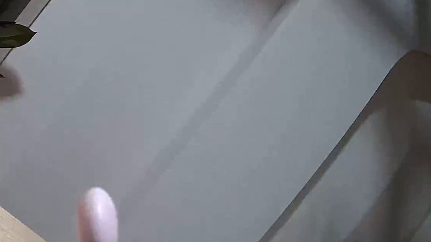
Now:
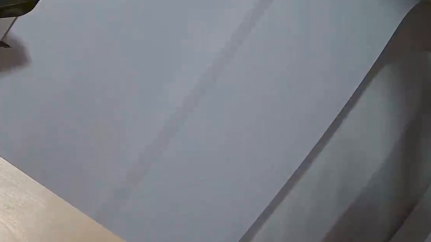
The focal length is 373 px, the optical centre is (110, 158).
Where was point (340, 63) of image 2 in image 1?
[328, 109]
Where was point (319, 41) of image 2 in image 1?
[308, 87]
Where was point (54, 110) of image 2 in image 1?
[44, 142]
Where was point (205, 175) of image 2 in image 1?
[191, 215]
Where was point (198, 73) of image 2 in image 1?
[188, 113]
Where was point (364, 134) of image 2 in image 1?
[351, 180]
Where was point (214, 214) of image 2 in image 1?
out of view
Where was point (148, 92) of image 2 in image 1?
[138, 129]
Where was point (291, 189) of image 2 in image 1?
[277, 232]
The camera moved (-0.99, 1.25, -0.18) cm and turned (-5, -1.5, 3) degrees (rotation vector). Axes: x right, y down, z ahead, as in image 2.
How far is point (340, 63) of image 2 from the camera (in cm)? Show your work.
In image 1: (328, 109)
Lens distortion: too large to triangulate
Depth by eye ≈ 155.1 cm
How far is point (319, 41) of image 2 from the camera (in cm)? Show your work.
In image 1: (308, 87)
Lens distortion: too large to triangulate
Depth by eye ≈ 153.2 cm
